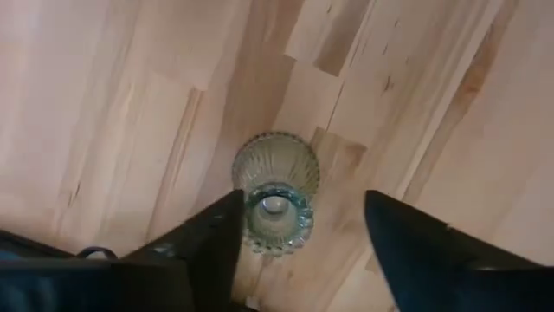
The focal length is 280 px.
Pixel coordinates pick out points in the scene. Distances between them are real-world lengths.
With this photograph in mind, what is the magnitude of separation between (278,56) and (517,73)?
0.537ft

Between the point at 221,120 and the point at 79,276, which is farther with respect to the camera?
the point at 221,120

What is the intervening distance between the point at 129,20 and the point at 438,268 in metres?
0.211

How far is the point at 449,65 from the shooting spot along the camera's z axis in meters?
0.188

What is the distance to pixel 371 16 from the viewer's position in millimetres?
182

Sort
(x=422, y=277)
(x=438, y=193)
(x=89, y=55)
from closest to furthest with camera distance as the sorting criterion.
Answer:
(x=422, y=277) → (x=89, y=55) → (x=438, y=193)

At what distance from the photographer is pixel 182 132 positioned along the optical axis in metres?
0.195

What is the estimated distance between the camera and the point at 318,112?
192 millimetres

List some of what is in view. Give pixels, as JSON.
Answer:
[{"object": "small clear ribbed glass holder", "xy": [276, 192]}]

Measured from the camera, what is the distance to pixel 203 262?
0.064 metres

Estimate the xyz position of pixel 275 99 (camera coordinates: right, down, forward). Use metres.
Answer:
(-0.002, -0.040, 0.191)

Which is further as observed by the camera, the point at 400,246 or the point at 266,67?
the point at 266,67

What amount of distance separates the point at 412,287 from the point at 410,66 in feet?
0.520

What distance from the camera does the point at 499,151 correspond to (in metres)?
0.200

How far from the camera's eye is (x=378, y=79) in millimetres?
189

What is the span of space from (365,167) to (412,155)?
0.113 ft

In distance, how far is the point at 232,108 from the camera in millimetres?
192

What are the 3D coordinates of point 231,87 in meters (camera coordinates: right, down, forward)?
(-0.032, -0.048, 0.189)
